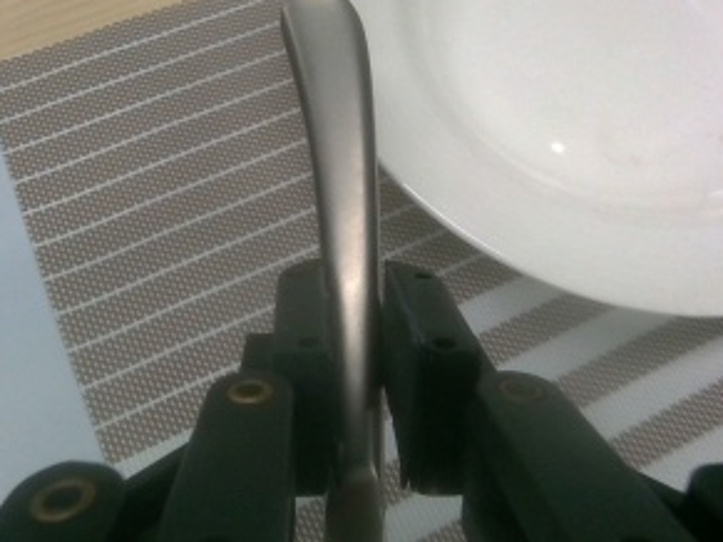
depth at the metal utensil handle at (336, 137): 3.9 in
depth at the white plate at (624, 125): 7.9 in
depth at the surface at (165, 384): 6.4 in
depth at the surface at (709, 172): 7.7 in
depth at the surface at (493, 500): 2.7 in
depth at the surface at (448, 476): 3.0 in
